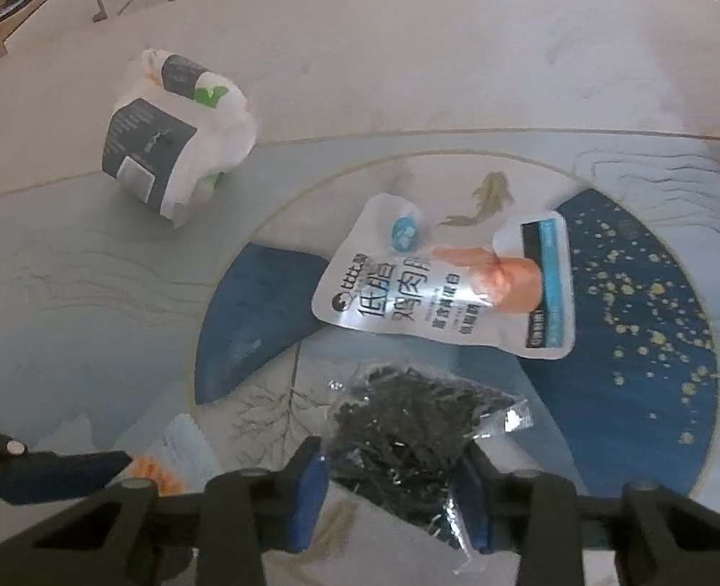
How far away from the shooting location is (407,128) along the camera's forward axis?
1.071ft

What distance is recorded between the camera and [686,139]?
301 millimetres

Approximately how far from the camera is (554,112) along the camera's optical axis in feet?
1.064

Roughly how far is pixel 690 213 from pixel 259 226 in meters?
0.242

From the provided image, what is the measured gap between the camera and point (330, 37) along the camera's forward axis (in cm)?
41.2

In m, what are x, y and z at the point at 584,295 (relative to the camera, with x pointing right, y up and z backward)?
(0.105, 0.000, -0.239)

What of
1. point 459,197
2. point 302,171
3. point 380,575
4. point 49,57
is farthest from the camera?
point 49,57

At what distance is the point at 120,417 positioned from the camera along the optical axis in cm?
23.0

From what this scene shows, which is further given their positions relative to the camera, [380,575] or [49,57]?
[49,57]

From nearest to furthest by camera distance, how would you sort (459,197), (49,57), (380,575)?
1. (380,575)
2. (459,197)
3. (49,57)

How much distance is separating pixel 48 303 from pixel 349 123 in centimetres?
21.5

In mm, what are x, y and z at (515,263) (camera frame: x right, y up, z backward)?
(69, 13, -233)

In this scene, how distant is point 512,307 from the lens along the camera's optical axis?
8.93 inches

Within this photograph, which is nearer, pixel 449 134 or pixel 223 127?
pixel 223 127

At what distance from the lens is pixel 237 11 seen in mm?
476

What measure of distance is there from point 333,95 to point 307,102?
19 mm

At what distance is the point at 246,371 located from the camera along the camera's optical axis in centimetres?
23.7

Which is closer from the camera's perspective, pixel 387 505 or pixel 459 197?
pixel 387 505

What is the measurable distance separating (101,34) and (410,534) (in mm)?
591

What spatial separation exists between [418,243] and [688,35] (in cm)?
37.1

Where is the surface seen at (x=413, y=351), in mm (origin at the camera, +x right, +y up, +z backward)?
(23, -25, -232)

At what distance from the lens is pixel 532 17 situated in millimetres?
409

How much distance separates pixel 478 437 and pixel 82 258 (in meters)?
0.263
